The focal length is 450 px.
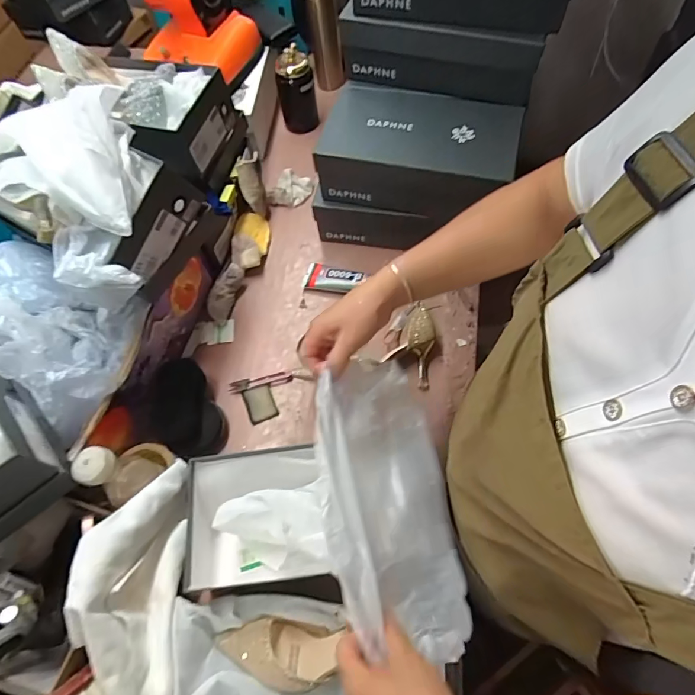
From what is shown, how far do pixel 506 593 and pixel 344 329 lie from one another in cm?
29.6

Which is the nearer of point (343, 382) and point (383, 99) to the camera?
point (343, 382)

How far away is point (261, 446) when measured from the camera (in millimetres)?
686

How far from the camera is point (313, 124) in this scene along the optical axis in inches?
38.79

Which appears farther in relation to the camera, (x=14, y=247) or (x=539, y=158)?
(x=539, y=158)

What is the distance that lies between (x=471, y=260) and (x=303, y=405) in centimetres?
35.7

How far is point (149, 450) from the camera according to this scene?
2.034ft

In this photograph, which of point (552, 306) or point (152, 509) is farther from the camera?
point (152, 509)

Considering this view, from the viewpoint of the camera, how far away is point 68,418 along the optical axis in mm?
553

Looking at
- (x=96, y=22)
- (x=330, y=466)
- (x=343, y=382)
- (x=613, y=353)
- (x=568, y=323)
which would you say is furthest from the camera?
(x=96, y=22)

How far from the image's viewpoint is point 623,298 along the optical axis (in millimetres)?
256

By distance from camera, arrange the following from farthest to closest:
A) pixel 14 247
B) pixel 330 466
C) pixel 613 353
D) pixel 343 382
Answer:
pixel 14 247 > pixel 343 382 > pixel 330 466 > pixel 613 353

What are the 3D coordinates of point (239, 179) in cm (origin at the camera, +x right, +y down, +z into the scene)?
(-19.7, -30.6, 81.1)

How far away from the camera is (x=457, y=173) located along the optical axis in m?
0.64

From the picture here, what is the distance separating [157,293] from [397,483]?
423 millimetres

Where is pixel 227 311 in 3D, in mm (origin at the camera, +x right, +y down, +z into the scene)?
(-211, -63, 780)

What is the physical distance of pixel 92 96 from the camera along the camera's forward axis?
52.0cm

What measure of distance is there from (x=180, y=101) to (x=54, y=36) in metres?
0.28

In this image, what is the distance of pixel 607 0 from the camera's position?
79.8 centimetres

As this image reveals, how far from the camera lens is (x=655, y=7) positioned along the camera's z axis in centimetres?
89.6

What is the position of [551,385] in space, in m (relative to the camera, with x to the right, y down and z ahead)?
(0.134, 0.025, 0.293)

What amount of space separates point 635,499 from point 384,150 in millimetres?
576

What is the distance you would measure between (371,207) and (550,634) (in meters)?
0.62
